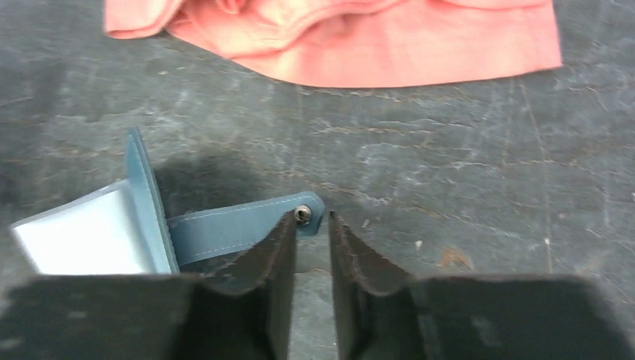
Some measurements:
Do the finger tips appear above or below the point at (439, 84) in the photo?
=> below
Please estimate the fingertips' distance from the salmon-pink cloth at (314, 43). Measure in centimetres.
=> 9.9 centimetres
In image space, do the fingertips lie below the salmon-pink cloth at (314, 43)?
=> yes
